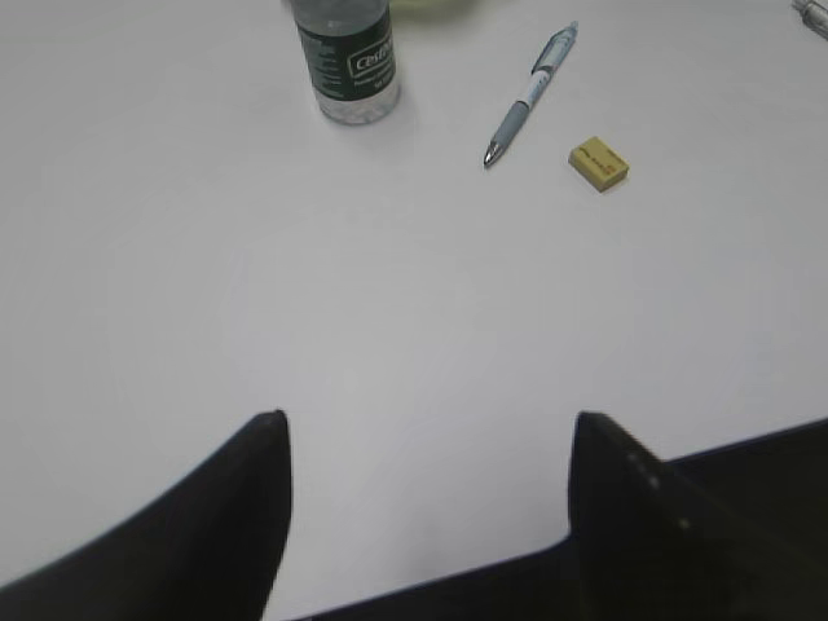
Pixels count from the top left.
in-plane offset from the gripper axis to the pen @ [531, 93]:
Right: 7 cm, up: 4 cm.
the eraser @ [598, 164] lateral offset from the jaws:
Right: 11 cm.
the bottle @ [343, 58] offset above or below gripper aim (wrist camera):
Up: 7 cm.
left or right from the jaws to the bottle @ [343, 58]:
Left.
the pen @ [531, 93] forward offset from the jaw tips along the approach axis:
35 cm.
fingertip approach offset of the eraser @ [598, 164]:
30 cm.
